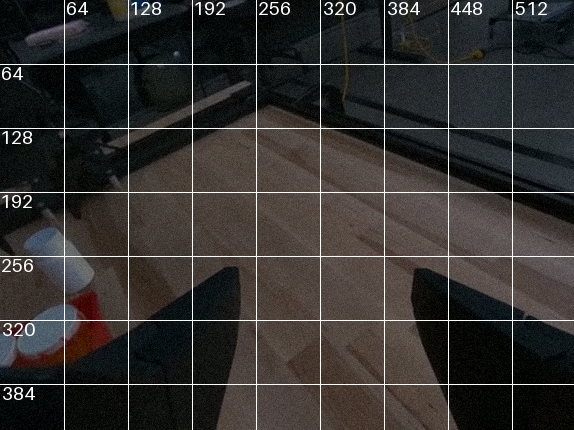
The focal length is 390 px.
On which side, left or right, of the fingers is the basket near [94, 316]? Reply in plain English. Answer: I'm going with left.
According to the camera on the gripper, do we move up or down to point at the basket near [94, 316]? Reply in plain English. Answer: Move down in the image.
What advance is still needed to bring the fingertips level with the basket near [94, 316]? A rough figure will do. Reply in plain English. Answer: Still 17 cm.
